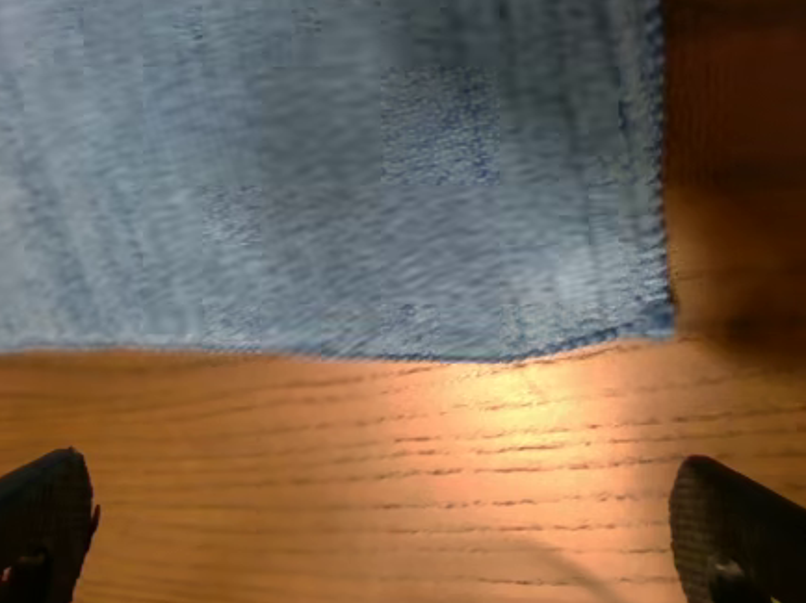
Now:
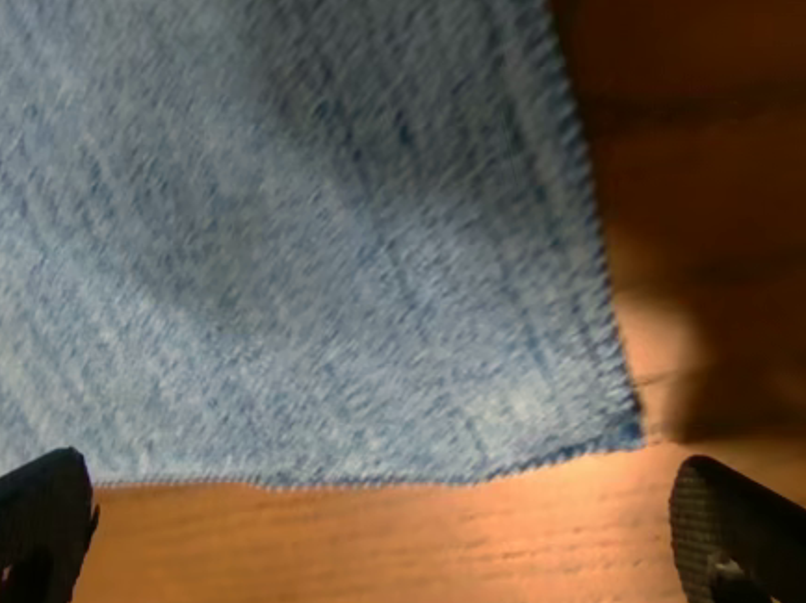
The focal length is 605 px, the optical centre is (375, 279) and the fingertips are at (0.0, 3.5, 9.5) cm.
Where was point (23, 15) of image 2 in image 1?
out of view
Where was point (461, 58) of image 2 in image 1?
out of view
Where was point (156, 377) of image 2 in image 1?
[221, 240]
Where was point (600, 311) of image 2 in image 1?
[652, 201]
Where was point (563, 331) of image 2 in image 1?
[617, 212]
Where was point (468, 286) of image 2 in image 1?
[539, 160]
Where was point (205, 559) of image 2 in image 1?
[229, 437]
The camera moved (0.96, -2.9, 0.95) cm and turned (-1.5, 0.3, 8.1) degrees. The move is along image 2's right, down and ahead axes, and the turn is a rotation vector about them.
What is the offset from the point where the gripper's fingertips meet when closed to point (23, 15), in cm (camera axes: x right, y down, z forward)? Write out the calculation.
Same point in image 1: out of view, so can't triangulate
Depth ≈ 10.4 cm
Right of the camera = (x − centre x) × depth ÷ focal length = (23 − 375) × 10.4 ÷ 605 = -6.1 cm
Down from the camera = (y − centre y) × depth ÷ focal length = (15 − 279) × 10.4 ÷ 605 = -4.5 cm
Offset = (right, down, depth) − fingertips = (-6.1, -4.5, 10.4) − (0.0, 3.5, 9.5) = (-6.1, -8.0, 0.9) cm
Between the fingers? no
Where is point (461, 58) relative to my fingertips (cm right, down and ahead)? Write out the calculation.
Same point in image 1: out of view, so can't triangulate
Depth ≈ 8.7 cm
Right of the camera = (x − centre x) × depth ÷ focal length = (461 − 375) × 8.7 ÷ 605 = 1.2 cm
Down from the camera = (y − centre y) × depth ÷ focal length = (58 − 279) × 8.7 ÷ 605 = -3.2 cm
Offset = (right, down, depth) − fingertips = (1.2, -3.2, 8.7) − (0.0, 3.5, 9.5) = (1.2, -6.7, -0.8) cm
Between the fingers? no
